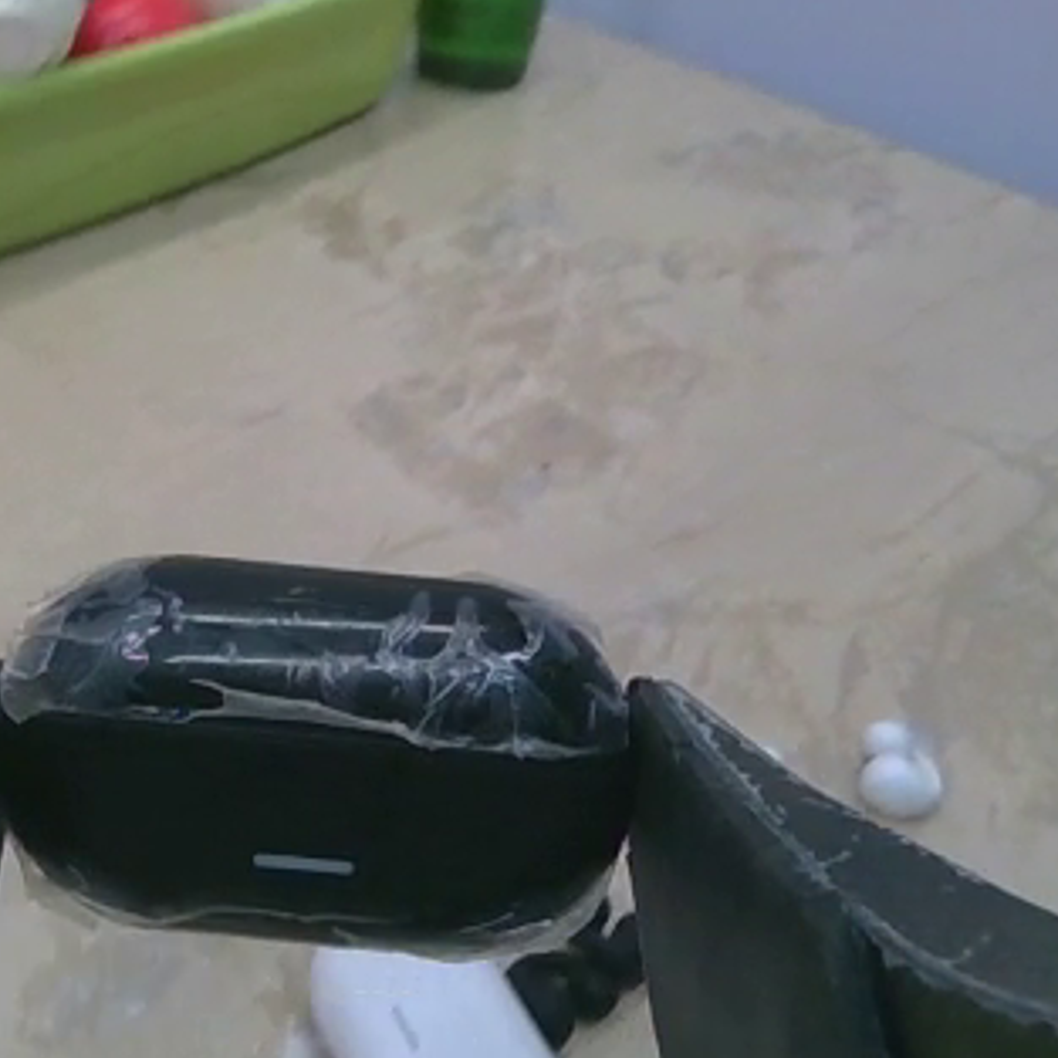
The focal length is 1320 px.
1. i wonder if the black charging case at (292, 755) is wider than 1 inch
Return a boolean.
True
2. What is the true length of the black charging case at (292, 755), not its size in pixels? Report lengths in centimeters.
6.3
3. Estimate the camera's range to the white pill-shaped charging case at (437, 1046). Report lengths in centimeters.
26.3
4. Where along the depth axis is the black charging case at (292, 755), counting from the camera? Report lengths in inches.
5.0
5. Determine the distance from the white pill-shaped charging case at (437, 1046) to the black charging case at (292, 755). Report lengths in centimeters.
16.0
